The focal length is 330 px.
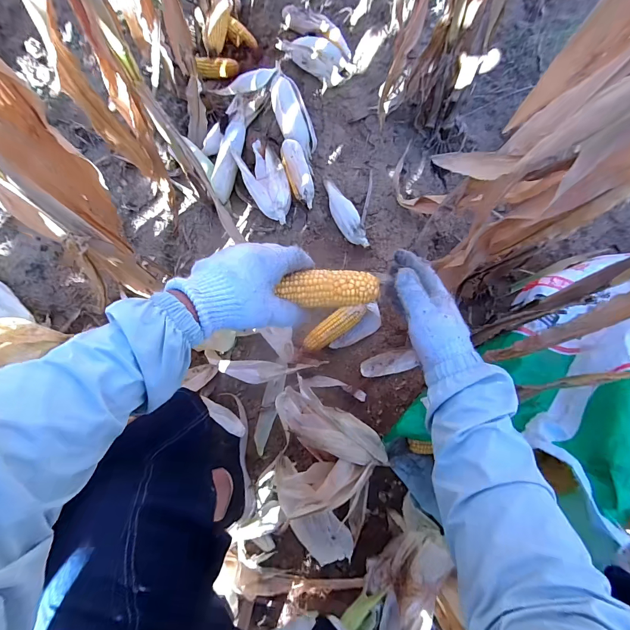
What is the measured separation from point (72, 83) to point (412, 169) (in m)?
0.749

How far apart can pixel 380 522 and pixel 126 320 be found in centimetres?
65.1

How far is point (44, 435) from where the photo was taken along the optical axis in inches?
8.48

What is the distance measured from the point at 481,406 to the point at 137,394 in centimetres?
32.0

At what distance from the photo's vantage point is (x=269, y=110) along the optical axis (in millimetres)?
920

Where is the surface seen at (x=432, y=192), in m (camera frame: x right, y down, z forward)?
(0.322, -0.336, 0.913)

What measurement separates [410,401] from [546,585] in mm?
474

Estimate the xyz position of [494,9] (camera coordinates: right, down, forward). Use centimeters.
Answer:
(34.5, -58.8, 64.1)

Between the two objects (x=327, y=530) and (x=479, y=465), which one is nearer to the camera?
(x=479, y=465)

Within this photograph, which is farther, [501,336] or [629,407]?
[501,336]

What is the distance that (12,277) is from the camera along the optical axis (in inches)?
30.18

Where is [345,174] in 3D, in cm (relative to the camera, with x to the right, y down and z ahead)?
(8.0, -37.3, 88.7)

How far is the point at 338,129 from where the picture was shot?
37.38 inches

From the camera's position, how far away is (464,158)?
452 mm

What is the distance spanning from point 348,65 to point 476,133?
0.418m

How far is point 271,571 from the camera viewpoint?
62.7 cm

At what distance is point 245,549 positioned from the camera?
2.024ft

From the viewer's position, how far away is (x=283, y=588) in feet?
2.039

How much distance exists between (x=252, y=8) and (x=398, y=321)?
3.555 feet

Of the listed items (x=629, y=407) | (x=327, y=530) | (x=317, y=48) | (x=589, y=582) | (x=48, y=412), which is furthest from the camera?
(x=317, y=48)

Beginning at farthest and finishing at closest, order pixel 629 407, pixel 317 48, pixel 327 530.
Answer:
pixel 317 48
pixel 327 530
pixel 629 407

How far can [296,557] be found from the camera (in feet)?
2.088

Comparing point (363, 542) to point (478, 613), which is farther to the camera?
point (363, 542)
